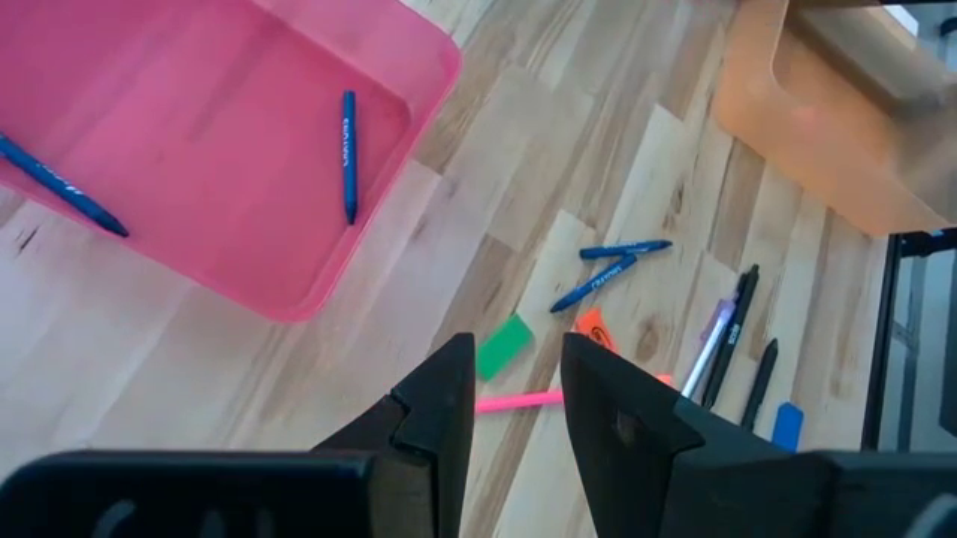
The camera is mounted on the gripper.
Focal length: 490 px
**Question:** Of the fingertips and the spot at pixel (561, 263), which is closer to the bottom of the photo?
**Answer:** The fingertips.

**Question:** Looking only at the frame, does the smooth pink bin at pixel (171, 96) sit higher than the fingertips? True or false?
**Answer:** True.

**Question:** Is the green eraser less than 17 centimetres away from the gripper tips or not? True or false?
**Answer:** False.

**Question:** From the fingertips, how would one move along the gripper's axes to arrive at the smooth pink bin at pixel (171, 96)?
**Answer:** 18.9 centimetres left; 5.7 centimetres up; 19.7 centimetres forward.

